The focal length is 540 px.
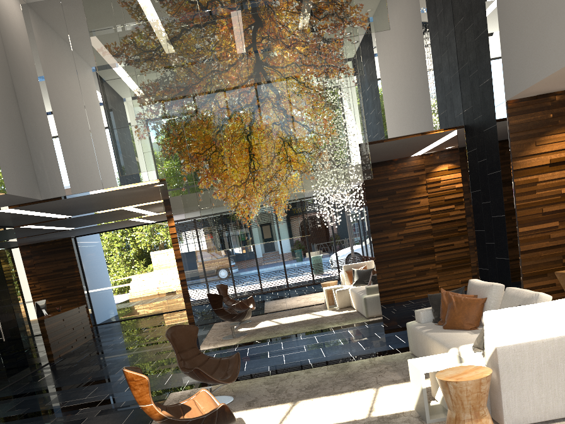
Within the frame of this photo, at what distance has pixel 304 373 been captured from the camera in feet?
21.3

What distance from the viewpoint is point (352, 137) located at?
7.29m

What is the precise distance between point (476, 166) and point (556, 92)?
1.39 m

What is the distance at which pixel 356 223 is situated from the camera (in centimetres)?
816

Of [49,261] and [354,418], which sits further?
[49,261]

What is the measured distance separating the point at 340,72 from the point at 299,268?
8.71 feet

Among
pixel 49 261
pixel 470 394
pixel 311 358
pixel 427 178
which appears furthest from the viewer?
pixel 49 261

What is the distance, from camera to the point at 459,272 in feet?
36.4

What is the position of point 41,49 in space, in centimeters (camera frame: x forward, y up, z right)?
(815, 215, -330)

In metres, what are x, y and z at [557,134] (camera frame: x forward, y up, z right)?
(6.90, 0.89, 3.28)

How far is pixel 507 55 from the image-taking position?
22.2 ft

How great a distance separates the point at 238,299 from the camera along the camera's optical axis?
8.06 metres

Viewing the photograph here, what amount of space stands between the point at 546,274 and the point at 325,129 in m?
3.32

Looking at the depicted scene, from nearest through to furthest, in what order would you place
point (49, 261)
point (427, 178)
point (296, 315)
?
point (296, 315) → point (427, 178) → point (49, 261)

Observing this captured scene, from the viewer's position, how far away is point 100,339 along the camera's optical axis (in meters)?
13.3

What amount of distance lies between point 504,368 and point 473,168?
4709 mm

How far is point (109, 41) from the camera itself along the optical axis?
726 cm

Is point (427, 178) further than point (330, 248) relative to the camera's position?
Yes

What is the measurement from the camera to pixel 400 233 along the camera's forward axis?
437 inches

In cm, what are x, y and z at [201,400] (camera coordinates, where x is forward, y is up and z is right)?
(445, -159, -70)

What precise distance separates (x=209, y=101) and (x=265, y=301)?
9.32 feet

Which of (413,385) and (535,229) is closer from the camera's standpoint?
(413,385)

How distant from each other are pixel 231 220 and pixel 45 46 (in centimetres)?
359
